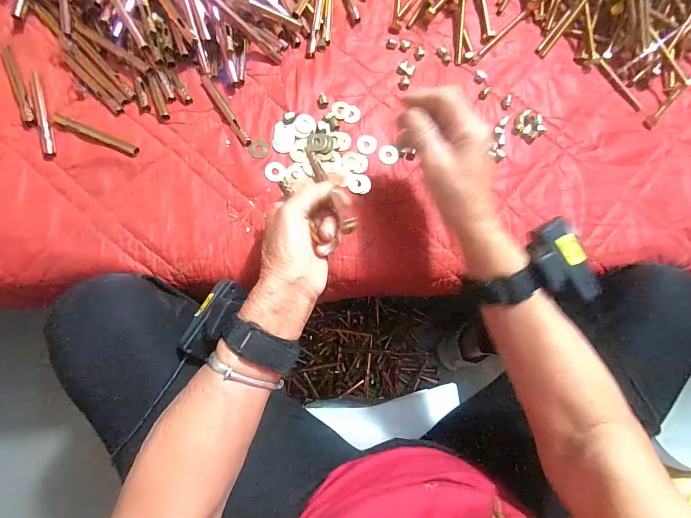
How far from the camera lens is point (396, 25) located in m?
0.42

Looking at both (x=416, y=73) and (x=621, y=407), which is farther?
(x=416, y=73)

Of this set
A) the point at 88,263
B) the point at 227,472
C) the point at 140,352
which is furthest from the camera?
the point at 88,263

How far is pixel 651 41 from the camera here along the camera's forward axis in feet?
1.40

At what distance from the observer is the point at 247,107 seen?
0.39m

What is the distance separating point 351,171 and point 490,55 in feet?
0.79

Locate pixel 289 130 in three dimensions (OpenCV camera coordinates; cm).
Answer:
(-6.3, -14.3, 38.6)

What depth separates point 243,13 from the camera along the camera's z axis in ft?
1.23

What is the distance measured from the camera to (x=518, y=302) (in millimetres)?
290

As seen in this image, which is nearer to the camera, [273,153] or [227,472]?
[227,472]

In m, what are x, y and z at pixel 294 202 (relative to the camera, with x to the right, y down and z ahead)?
(-0.043, -0.048, 0.292)

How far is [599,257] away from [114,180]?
1.791ft

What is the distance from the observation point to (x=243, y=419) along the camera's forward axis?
277mm

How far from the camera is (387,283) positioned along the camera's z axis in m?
0.40

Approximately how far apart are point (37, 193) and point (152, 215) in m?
0.11

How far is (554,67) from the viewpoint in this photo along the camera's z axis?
1.437ft

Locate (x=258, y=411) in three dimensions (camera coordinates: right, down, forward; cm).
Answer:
(-7.4, 12.8, 29.1)

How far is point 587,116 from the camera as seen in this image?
43.7 centimetres

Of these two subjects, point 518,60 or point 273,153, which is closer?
point 273,153

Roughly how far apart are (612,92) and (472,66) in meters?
0.19

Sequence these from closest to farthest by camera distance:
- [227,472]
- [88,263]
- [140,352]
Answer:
[227,472], [140,352], [88,263]

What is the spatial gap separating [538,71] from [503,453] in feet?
1.60

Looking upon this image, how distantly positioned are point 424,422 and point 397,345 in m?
0.28
